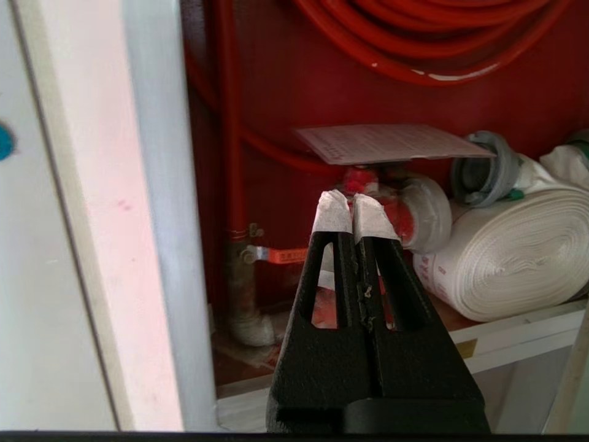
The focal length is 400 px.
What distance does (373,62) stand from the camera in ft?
1.492

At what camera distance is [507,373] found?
0.660m

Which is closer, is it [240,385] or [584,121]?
[240,385]

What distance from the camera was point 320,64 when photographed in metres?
0.497

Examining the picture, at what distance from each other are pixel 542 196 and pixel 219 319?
0.490m

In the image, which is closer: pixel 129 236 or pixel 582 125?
pixel 129 236

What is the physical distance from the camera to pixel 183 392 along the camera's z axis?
431 millimetres

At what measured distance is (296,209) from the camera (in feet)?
1.863

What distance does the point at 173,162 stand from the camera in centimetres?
32.8

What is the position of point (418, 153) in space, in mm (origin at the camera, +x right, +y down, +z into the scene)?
(131, -71, 413)

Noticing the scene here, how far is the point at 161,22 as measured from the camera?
28.7 cm

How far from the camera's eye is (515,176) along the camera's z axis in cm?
53.6

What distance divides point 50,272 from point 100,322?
0.104 meters

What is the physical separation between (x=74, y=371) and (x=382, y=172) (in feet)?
1.828

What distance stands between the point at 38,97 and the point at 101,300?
28.3cm

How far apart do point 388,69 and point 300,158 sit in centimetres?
15.3

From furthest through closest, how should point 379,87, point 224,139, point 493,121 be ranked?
point 493,121 > point 379,87 > point 224,139

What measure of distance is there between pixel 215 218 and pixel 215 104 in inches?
5.87

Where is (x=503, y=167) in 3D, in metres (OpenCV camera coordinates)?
(0.278, -0.071, 0.513)

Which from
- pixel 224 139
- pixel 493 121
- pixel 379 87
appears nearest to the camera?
pixel 224 139

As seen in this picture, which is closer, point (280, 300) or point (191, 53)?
point (191, 53)

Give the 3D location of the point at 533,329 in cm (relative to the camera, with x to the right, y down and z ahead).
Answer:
(36.5, 16.5, 58.3)

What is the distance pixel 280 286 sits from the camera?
2.005 feet
